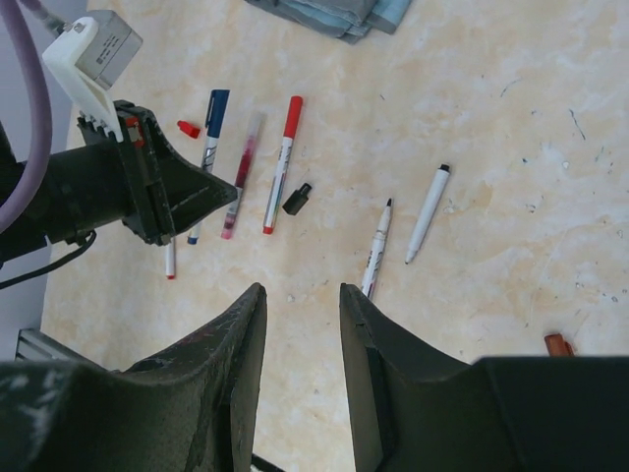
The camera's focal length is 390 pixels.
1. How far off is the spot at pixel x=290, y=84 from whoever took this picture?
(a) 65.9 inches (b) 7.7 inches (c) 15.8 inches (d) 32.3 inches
(c) 15.8 inches
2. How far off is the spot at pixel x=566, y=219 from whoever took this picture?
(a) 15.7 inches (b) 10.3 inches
(b) 10.3 inches
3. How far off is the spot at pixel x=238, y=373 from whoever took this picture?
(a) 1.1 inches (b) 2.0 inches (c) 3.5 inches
(c) 3.5 inches
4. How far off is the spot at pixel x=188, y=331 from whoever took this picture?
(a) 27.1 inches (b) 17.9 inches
(b) 17.9 inches
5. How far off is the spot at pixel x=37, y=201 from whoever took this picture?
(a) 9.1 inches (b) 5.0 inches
(a) 9.1 inches
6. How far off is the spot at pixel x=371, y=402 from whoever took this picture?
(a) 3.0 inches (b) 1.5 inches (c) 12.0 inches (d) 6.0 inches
(a) 3.0 inches
